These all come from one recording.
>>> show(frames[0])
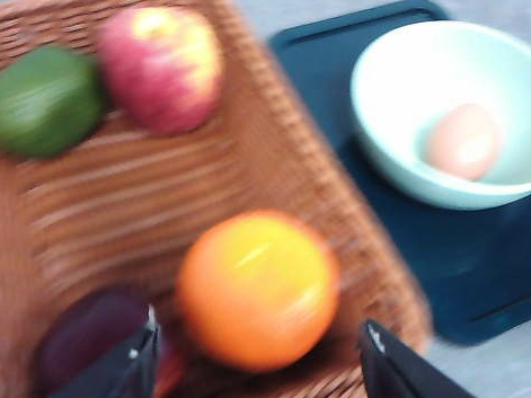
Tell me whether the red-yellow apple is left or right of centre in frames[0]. Left
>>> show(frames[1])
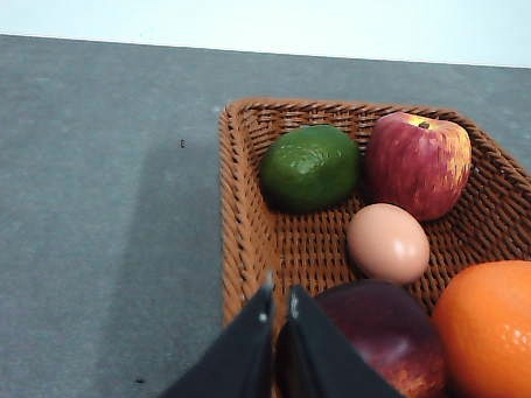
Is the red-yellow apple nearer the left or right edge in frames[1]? Right
